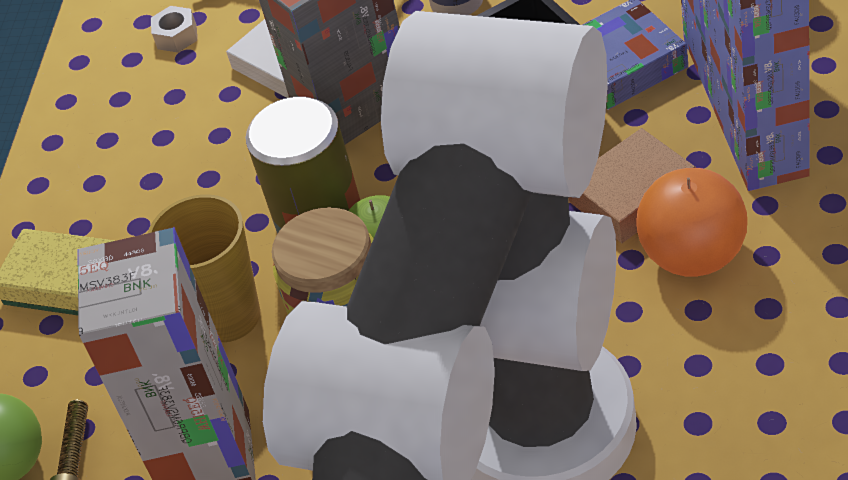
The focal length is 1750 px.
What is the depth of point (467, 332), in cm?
103.1
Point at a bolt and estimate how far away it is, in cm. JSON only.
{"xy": [72, 441], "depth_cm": 131.6}
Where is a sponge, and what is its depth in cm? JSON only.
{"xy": [43, 271], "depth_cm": 142.6}
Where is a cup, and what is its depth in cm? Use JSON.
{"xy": [226, 271], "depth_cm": 131.5}
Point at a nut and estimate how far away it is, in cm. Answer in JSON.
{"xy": [174, 29], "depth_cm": 161.4}
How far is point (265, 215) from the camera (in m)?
1.466
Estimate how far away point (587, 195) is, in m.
1.384
